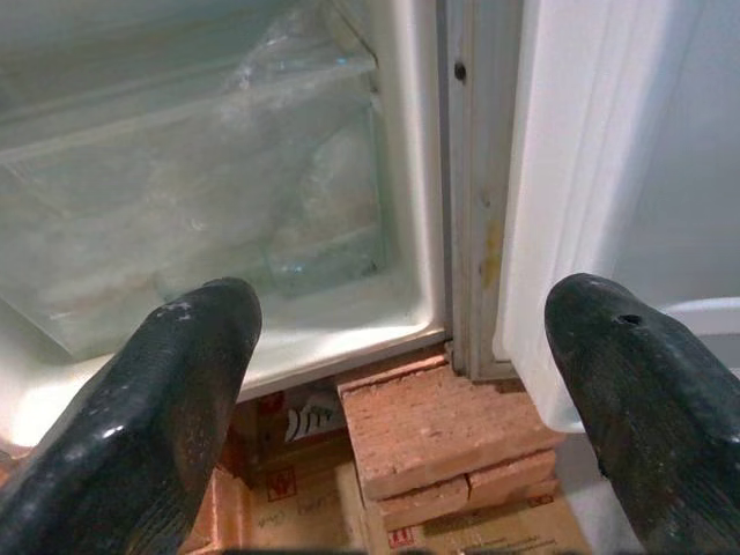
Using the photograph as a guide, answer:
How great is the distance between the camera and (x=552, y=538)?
531 mm

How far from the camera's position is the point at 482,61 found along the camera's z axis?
234mm

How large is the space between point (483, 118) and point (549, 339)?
0.181 m

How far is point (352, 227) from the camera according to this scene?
0.464m

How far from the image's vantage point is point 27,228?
0.372m

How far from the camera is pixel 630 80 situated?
15.8 centimetres

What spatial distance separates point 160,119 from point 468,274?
25.1 cm

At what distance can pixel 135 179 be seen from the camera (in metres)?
0.370

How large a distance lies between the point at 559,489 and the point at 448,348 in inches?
10.39

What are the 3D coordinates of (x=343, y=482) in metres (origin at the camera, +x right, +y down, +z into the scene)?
(-0.037, 0.265, 0.604)

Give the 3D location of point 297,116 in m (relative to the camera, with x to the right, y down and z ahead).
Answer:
(-0.059, -0.125, 0.369)

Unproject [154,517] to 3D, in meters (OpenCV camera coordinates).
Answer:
(-0.028, 0.031, 0.061)

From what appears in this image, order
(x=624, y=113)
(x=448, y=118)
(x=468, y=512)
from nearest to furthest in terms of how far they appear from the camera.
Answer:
(x=624, y=113) → (x=448, y=118) → (x=468, y=512)

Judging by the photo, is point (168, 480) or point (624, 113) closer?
point (168, 480)

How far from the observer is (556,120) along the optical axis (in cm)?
20.7

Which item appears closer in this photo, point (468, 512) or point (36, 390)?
point (36, 390)

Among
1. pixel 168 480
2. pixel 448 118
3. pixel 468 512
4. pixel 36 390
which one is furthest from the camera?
pixel 468 512

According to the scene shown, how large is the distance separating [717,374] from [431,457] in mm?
390

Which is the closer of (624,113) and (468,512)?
(624,113)

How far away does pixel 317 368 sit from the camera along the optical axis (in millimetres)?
447

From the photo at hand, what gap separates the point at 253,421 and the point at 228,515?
166 mm

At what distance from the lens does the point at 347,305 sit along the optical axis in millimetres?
482

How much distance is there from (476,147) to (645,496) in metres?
0.224
